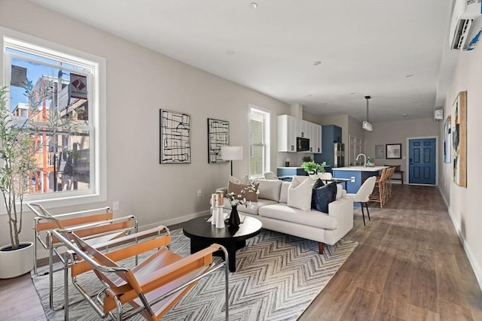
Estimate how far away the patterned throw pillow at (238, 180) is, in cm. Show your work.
Edge pixels: (228, 180), (251, 180)
Actual size: about 38.5 cm
Size in the image = 251 - 228 = 23 px
Focal length: about 240 px
Depth = focal length * actual size / size in the image = 240 * 38.5 / 23 = 401.7 cm
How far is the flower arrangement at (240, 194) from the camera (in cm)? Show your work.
Edge pixels: (226, 194), (258, 194)
Actual size: about 36.5 cm
Size in the image = 258 - 226 = 32 px
Depth = focal length * actual size / size in the image = 240 * 36.5 / 32 = 273.8 cm
